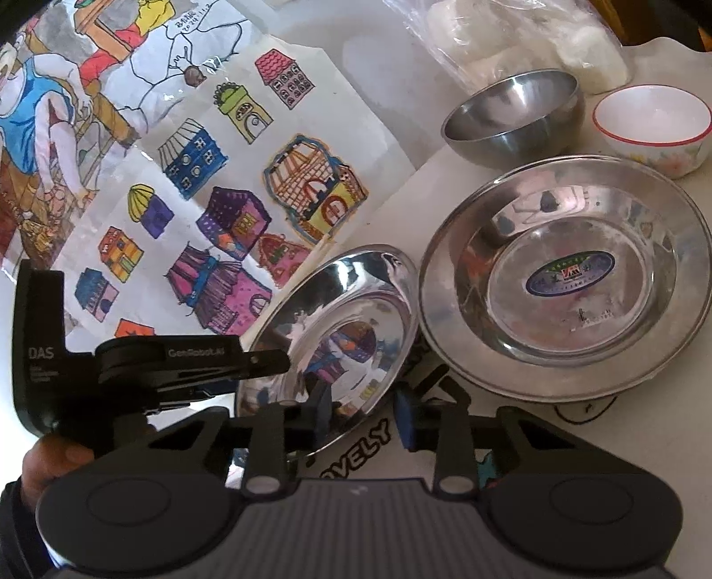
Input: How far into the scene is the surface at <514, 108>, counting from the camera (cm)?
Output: roughly 22.3 cm
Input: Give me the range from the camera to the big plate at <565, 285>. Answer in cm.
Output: roughly 14.9 cm
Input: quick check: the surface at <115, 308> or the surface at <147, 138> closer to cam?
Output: the surface at <147, 138>
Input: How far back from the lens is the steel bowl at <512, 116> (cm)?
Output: roughly 22.5 cm
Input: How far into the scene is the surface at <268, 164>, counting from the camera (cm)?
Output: roughly 28.0 cm
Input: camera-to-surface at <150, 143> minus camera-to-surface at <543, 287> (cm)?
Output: roughly 6.7 cm
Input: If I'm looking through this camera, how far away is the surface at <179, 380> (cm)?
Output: roughly 16.1 cm
